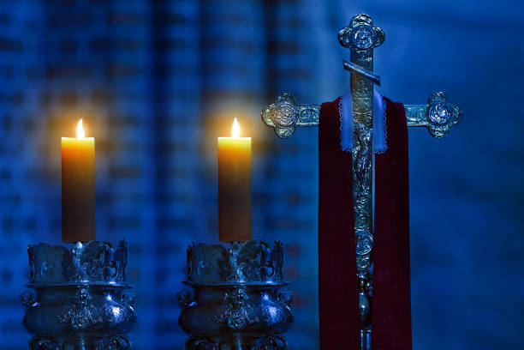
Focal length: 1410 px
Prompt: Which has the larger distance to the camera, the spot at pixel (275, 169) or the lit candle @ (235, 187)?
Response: The spot at pixel (275, 169).

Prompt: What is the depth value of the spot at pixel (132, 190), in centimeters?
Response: Around 254 cm.

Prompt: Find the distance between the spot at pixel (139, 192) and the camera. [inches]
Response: Around 100 in.

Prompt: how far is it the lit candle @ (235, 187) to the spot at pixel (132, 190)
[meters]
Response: Around 0.41 m.

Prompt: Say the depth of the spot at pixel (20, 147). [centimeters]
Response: Around 255 cm.

